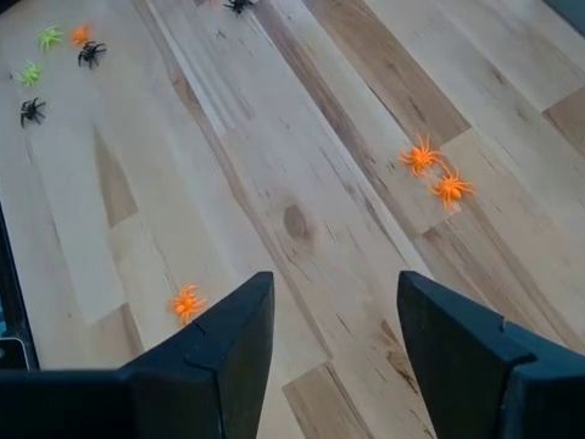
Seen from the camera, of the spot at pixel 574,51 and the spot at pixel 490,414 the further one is the spot at pixel 574,51.
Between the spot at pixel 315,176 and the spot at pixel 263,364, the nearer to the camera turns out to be the spot at pixel 263,364.
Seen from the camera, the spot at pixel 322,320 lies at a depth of 11.3 inches.
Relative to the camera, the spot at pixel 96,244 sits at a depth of 14.1 inches.
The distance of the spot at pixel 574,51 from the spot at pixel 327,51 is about 7.6 inches.
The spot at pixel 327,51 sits 13.8 inches from the camera.
